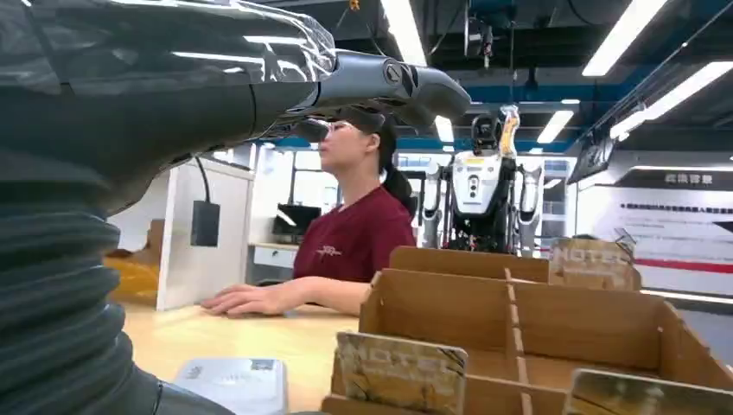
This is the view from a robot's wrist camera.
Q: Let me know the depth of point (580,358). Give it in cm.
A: 24.5 cm.
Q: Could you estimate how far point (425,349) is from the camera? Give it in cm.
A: 14.5 cm.
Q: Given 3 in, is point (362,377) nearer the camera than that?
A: No.
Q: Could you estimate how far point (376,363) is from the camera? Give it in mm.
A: 156 mm.
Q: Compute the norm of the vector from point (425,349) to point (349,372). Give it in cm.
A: 4.0 cm.
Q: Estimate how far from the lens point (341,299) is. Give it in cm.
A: 63.8 cm.
